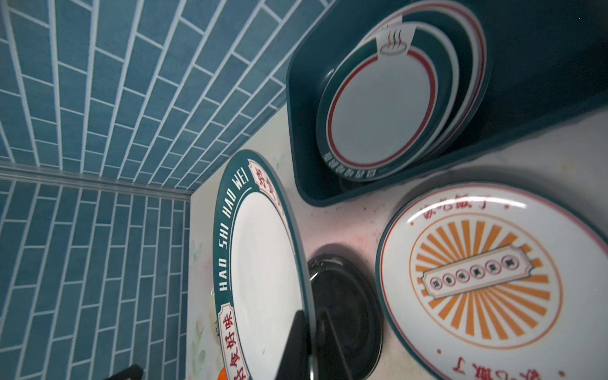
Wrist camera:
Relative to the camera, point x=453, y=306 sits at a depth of 21.5 cm.
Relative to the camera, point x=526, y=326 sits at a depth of 17.9 cm.
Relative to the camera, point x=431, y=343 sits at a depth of 22.2 cm.
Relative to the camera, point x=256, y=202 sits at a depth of 16.0 cm.
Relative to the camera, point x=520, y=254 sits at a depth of 18.7 cm.
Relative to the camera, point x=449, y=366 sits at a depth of 20.6 cm.
